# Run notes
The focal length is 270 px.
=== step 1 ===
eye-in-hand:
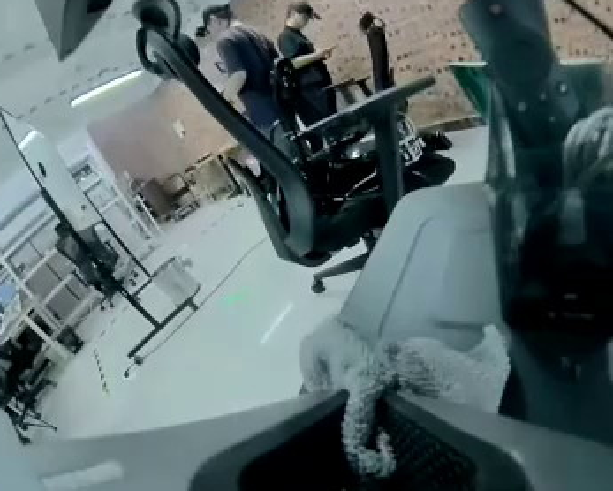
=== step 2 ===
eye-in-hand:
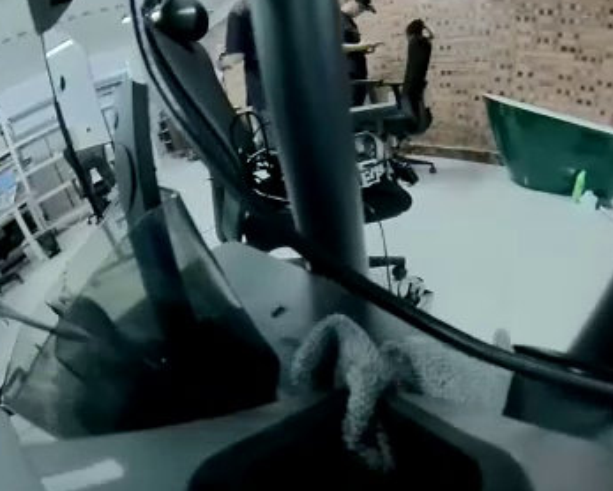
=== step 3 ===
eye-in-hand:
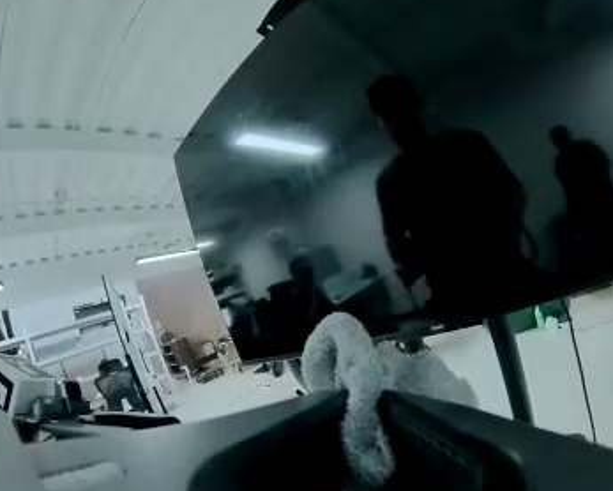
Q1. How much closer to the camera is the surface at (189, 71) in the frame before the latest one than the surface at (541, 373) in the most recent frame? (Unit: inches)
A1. 25.9 in

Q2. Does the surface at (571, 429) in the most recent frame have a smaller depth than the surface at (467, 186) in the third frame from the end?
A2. Nope

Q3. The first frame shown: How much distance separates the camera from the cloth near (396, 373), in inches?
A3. ~3.8 in

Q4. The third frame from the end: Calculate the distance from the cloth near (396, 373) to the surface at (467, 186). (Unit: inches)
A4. ~7.8 in

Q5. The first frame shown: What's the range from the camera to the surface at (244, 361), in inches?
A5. ~45.3 in

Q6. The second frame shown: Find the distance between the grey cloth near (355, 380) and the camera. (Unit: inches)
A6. ~3.7 in

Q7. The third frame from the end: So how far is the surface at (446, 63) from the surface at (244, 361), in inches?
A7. ~113.5 in

